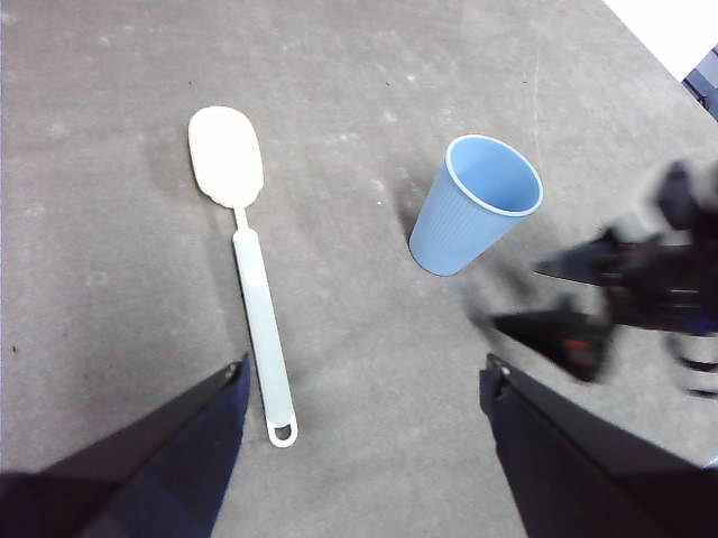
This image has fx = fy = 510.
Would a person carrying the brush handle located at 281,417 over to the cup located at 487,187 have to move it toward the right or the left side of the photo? Right.
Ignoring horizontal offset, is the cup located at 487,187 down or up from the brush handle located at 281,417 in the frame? Up.
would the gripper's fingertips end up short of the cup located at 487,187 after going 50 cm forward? No.
